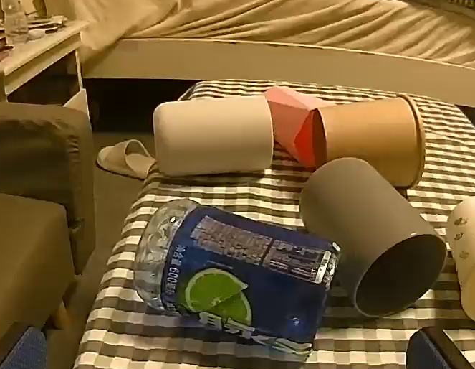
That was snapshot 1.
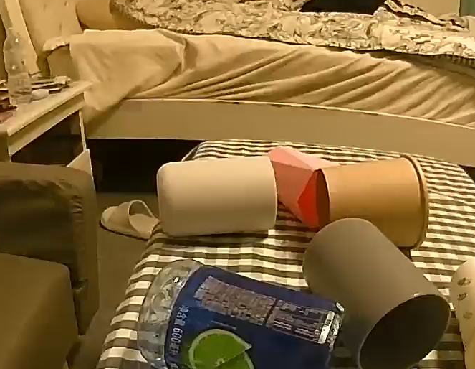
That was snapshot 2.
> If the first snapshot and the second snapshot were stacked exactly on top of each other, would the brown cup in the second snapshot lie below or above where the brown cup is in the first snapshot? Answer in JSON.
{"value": "below"}
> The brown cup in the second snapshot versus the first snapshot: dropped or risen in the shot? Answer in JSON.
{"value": "dropped"}
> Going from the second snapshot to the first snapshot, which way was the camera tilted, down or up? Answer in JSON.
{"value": "down"}
